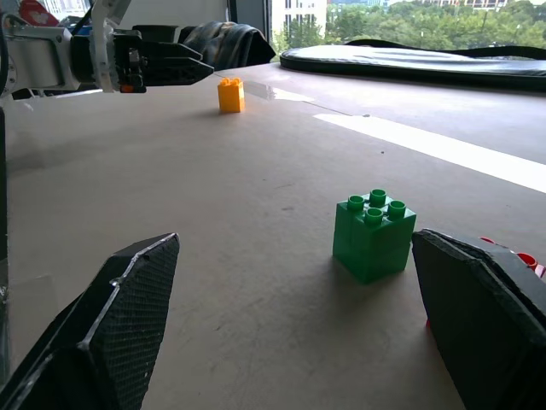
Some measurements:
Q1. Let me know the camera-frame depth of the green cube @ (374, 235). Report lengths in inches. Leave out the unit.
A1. 6.9

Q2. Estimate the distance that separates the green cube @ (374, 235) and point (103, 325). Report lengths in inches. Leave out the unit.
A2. 5.6

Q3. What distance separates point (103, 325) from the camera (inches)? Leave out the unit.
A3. 2.4

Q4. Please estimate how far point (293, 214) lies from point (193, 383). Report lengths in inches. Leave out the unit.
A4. 5.4

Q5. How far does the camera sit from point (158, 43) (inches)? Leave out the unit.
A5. 14.4

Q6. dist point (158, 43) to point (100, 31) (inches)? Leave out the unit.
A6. 2.4

